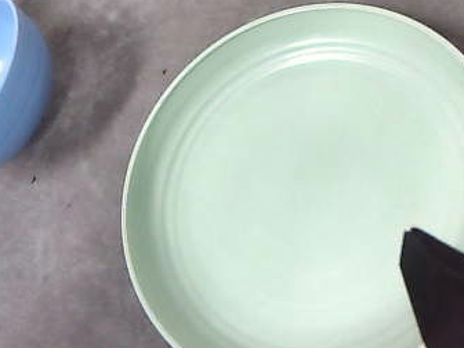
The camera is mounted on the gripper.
How far back from the lens is the plate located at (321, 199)? Reply in plain English.
About 31.9 cm.
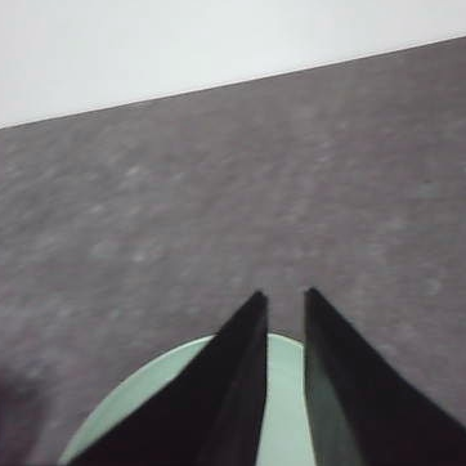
How far back from the lens is the green plate located at (279, 404)? Reply in plain English.
About 38.0 cm.
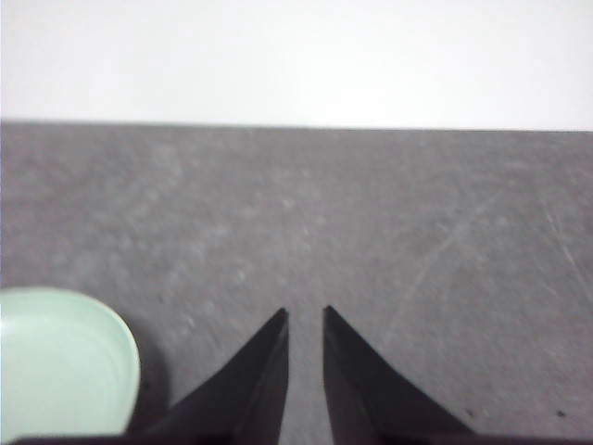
How far back from the lens is the plate located at (60, 362)? Reply in plain English.
About 27.9 cm.
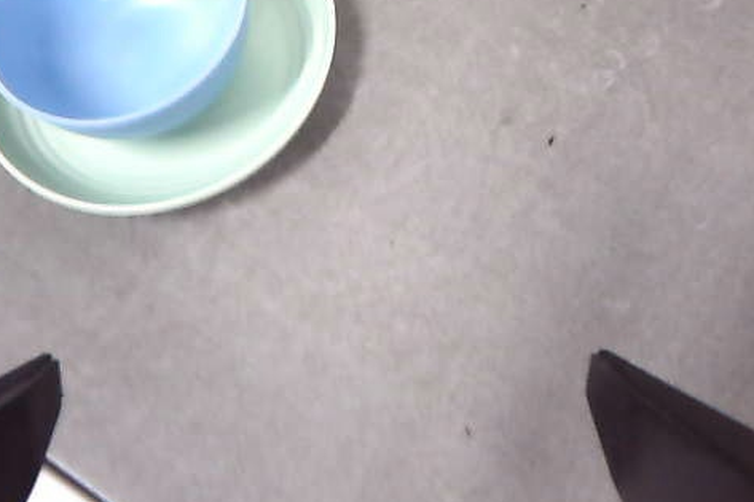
How far back from the lens is the bowl located at (115, 10)? Reply in plain English.
About 40.2 cm.
